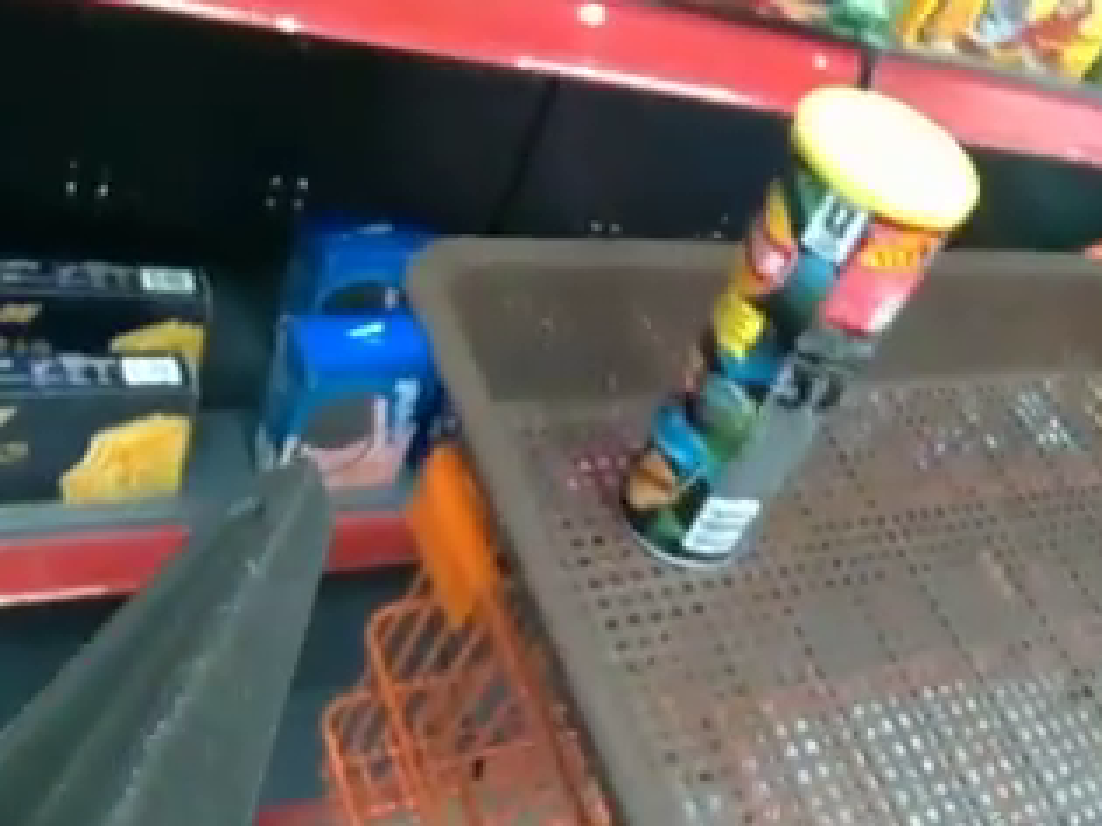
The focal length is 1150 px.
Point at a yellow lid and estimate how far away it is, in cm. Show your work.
Pixel: (876, 145)
Opposite edges: (794, 112), (973, 201)
Span in pixels = sqrt((973 - 794)**2 + (201 - 112)**2) = 200 px
Real span ~ 7.1 cm
Distance = focal length * real span / span in pixels = 1150 * 7.1 / 200 = 40.8 cm
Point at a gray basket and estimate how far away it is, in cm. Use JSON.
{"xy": [928, 722], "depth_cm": 53.8}
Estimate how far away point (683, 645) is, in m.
0.508
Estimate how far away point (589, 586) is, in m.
0.507
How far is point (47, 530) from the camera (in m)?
0.710
